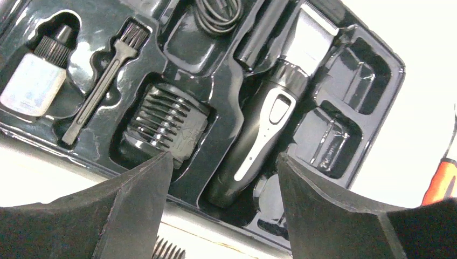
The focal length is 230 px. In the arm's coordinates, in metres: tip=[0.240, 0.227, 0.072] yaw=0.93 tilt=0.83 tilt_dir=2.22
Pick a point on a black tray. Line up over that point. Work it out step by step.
Black tray: pixel (221, 127)
Going straight down, the gripper lands at: (217, 153)
Offset right in the image: about 0.003 m
Offset up in the image: about 0.018 m
Image right, in the arm's axes = (cos(yaw), sin(yaw)) = (cos(0.93), sin(0.93)) = (0.598, 0.802)
Image up, in the arm's axes = (-sin(yaw), cos(yaw)) = (-0.802, 0.598)
Move = offset right * image right + offset up * image up = 0.003 * (0.598, 0.802) + 0.018 * (-0.802, 0.598) = (-0.013, 0.013) m
New position = tip + move = (0.240, 0.227) + (-0.013, 0.013) = (0.227, 0.240) m
Length of the move = sqrt((-0.013)^2 + 0.013^2) = 0.018 m
Lined up before the move (within 0.02 m)? 0.018 < 0.02, so yes
